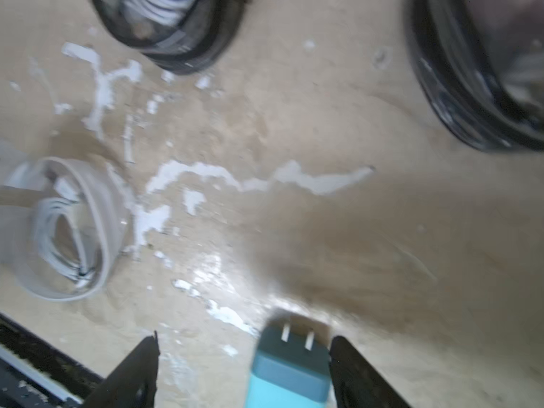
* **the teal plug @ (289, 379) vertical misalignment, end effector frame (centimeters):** down by 3.8
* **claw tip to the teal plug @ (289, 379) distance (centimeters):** 4.6
